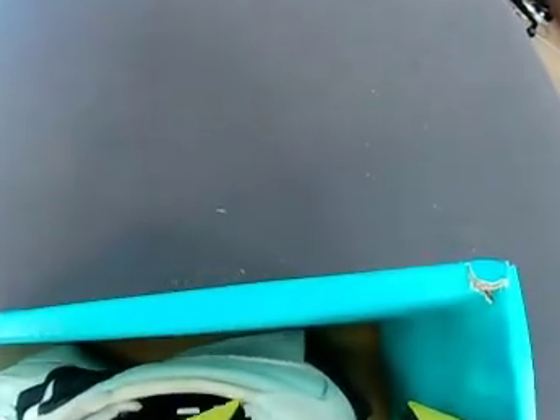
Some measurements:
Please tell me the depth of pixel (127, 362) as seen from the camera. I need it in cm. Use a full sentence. Seen from the camera, pixel (127, 362) lies at a depth of 18.8 centimetres.
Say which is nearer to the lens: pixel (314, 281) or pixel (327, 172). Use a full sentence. Pixel (314, 281) and pixel (327, 172) differ in depth, and the closer of them is pixel (314, 281).
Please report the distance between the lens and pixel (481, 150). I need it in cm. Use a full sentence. The distance from the camera to pixel (481, 150) is 23.2 centimetres.
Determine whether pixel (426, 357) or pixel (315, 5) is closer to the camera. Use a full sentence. Of pixel (426, 357) and pixel (315, 5), the camera is closer to pixel (426, 357).
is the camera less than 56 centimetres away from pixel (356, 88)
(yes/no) yes
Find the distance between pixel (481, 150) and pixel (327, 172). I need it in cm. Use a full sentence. A straight line from pixel (481, 150) to pixel (327, 172) would be 12.4 centimetres long.
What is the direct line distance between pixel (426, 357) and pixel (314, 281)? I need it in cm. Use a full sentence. The Euclidean distance from pixel (426, 357) to pixel (314, 281) measures 7.7 centimetres.
